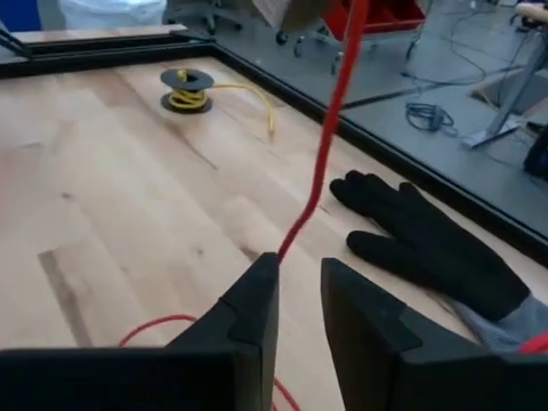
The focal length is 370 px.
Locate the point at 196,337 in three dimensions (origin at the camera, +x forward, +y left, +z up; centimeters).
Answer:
(6.0, 1.3, -2.2)

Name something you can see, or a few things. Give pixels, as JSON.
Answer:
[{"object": "red cord", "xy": [323, 158]}]

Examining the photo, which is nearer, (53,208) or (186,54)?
(53,208)

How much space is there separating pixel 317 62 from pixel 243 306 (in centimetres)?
325.8

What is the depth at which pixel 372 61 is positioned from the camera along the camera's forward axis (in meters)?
3.317

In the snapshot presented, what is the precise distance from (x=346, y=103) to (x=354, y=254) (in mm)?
2343

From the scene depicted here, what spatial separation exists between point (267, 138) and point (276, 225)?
154mm

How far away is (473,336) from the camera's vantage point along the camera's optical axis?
0.271 meters

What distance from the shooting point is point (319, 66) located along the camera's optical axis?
9.858 feet

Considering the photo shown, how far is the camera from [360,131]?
458 millimetres

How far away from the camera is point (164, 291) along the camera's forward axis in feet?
0.848

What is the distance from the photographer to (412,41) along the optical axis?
141.94 inches

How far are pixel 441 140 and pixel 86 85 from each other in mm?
2199

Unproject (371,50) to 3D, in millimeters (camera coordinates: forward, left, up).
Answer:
(3543, -930, 1477)

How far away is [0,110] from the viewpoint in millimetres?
408

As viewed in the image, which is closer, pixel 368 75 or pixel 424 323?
pixel 424 323

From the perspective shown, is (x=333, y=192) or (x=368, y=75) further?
(x=368, y=75)

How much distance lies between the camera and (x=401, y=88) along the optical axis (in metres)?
2.882
